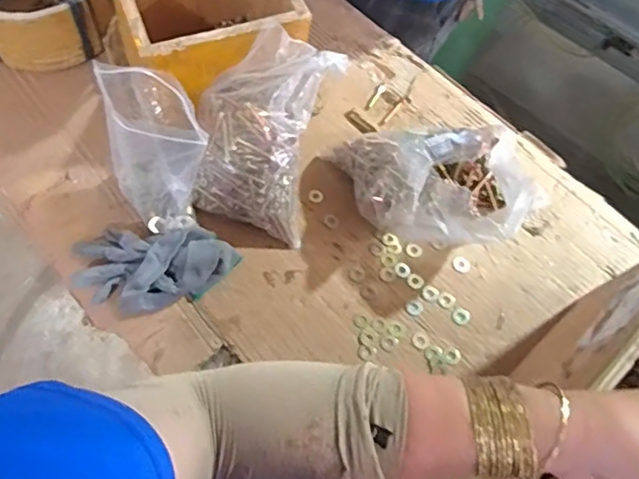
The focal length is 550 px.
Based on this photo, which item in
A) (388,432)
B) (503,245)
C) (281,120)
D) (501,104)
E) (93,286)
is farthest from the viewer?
(501,104)

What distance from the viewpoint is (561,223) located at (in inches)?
30.63

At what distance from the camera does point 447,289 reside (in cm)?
71.0

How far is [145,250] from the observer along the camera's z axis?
62.6 cm

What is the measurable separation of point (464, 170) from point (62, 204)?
518mm

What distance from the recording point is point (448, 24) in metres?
0.987

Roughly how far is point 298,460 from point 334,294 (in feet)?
1.165

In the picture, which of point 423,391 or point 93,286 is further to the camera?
point 93,286

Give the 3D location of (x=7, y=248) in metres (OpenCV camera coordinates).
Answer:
(-0.866, 0.028, 1.433)

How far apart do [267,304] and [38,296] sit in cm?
102.7

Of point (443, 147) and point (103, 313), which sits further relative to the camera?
point (443, 147)

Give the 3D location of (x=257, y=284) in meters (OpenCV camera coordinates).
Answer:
(-0.078, 0.053, 0.671)

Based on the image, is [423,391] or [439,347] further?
[439,347]

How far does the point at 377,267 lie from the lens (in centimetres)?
70.3

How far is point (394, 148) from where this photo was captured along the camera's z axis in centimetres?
69.1

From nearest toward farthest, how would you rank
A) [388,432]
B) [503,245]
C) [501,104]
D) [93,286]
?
[388,432]
[93,286]
[503,245]
[501,104]

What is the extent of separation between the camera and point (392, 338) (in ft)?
2.197

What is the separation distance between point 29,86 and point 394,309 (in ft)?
1.953

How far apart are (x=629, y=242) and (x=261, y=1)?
587mm

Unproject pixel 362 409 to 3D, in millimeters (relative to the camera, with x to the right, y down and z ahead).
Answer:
(22, 97, 341)

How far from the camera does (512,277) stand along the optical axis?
0.733 meters

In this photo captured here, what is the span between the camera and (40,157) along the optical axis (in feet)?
2.284

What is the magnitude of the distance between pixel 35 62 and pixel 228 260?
42.4 cm
